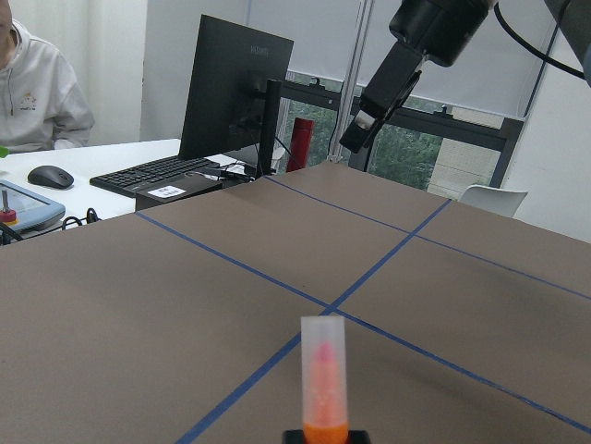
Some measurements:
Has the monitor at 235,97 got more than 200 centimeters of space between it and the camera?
No
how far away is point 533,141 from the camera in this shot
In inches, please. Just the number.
85.2
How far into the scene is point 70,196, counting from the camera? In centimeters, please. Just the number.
101.7
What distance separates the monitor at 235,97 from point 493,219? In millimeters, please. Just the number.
747
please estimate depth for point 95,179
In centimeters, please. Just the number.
111.7
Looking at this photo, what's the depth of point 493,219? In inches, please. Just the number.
44.7
